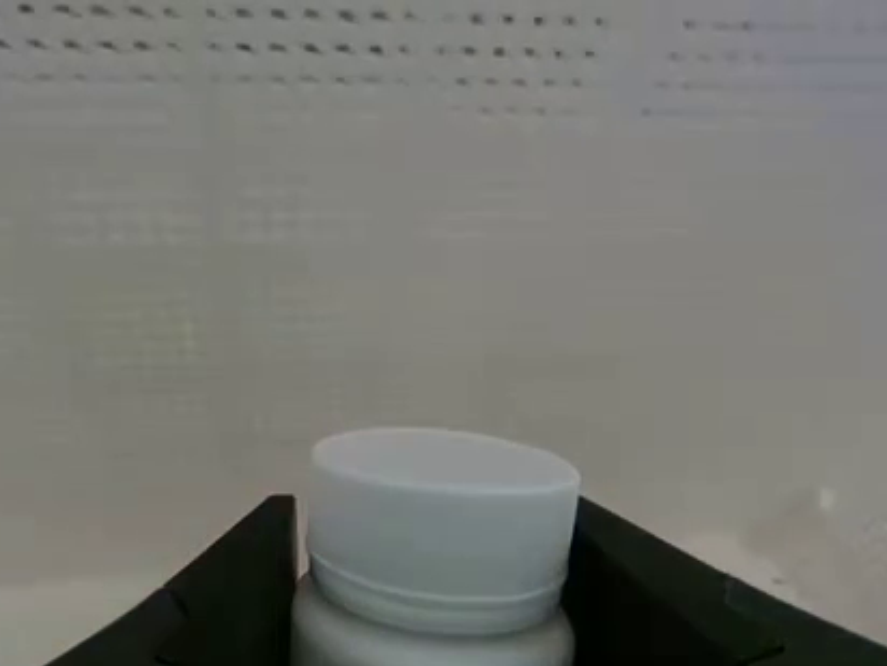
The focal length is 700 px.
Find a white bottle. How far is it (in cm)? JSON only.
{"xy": [433, 636], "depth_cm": 7.5}
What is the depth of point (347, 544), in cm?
7.7
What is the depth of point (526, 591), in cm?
7.7
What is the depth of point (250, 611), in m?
0.07
